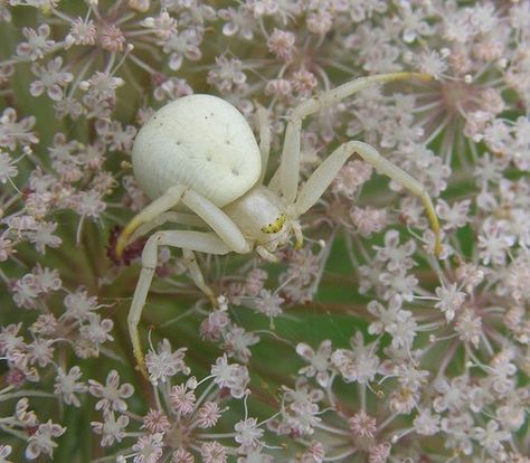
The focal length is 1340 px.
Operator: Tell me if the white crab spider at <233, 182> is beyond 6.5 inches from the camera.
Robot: no
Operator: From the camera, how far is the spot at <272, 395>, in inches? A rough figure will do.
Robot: 3 inches
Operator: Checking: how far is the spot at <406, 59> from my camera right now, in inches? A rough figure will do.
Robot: 3 inches
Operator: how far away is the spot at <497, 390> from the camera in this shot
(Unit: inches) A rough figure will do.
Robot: 3 inches
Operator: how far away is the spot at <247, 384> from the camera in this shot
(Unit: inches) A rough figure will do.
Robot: 3 inches
